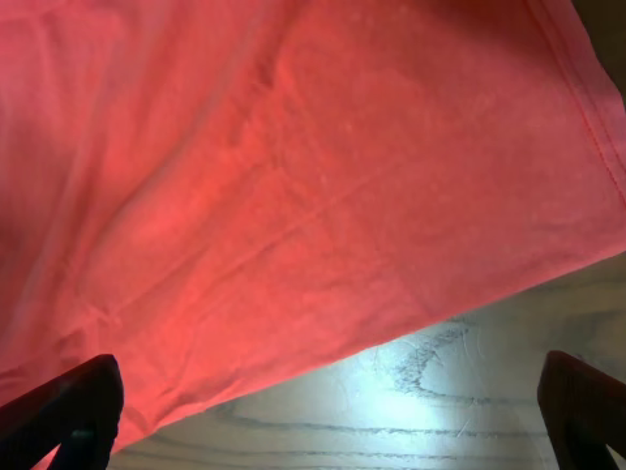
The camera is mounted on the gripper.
Q: What distance lies between the coral cloth located at <240, 183> and the tips of the gripper? Measure in centimetres.
A: It measures 20.3 cm.
